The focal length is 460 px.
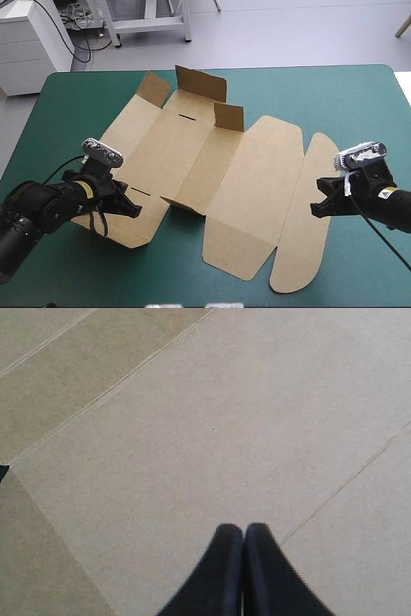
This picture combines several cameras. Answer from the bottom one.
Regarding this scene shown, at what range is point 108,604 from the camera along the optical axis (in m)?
0.32

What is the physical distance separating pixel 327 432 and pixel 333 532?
7.6cm

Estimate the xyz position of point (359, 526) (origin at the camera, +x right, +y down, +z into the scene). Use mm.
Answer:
(104, 43, 313)

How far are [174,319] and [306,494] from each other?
0.20 m

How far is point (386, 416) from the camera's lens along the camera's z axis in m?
0.34

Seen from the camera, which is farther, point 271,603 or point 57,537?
point 57,537

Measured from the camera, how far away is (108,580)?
1.076 ft

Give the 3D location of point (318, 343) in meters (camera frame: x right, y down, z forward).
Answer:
(0.094, -0.098, 0.375)

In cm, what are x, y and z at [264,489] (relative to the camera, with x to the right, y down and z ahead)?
(4.2, 2.0, 33.5)

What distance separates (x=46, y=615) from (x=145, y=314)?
0.26m

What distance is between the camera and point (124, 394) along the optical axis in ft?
1.27

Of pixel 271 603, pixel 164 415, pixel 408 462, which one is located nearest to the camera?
pixel 271 603

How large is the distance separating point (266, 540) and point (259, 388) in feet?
0.89

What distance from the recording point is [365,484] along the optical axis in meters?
0.32

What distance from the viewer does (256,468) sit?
0.34 meters

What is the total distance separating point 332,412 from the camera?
349mm

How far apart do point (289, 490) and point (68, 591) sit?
166 mm

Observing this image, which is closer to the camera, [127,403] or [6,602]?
[6,602]

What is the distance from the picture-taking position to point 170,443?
1.188 feet

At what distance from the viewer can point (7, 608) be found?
0.33 m

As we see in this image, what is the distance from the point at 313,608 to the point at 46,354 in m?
0.39

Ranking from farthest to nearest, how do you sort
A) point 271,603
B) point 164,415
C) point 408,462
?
point 164,415 → point 408,462 → point 271,603
